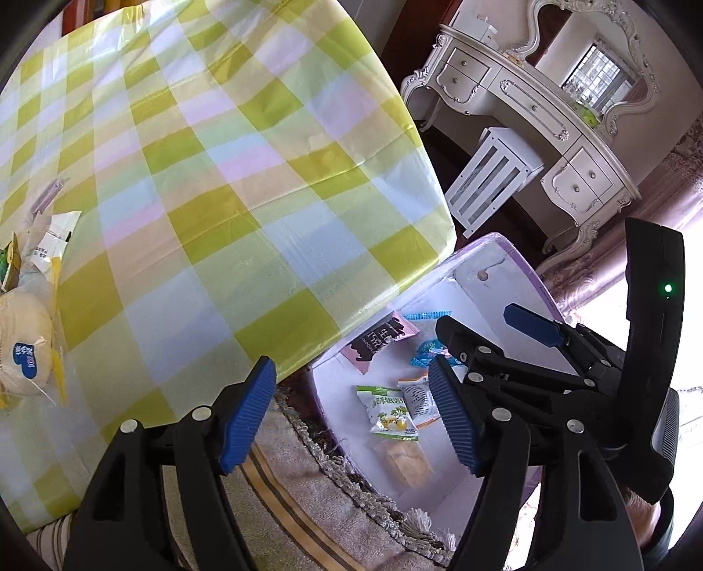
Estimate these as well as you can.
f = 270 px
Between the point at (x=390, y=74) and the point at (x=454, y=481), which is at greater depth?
the point at (x=390, y=74)
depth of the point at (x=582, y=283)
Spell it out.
eighty-two centimetres
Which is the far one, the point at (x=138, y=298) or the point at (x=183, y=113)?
the point at (x=183, y=113)
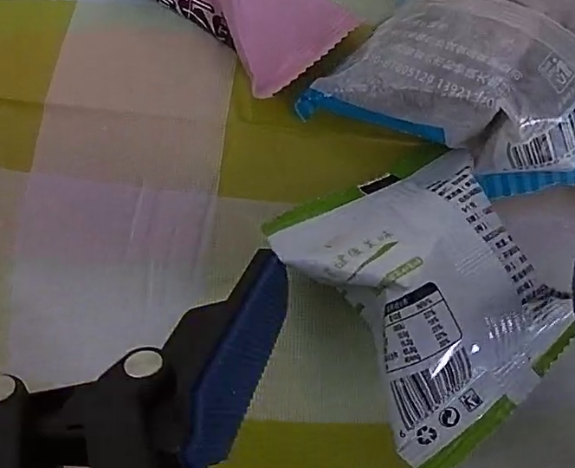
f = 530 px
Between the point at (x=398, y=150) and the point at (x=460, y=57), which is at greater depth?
the point at (x=398, y=150)
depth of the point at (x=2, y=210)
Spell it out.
fourteen centimetres
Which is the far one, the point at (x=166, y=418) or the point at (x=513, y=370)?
the point at (x=513, y=370)
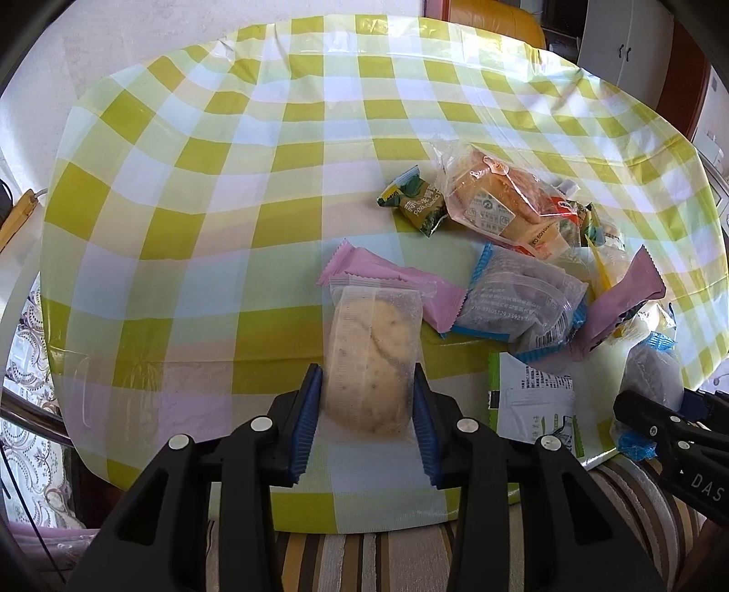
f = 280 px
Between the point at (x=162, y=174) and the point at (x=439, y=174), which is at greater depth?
the point at (x=162, y=174)
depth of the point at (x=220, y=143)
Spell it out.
twenty-six centimetres
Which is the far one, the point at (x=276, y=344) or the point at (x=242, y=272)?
the point at (x=242, y=272)
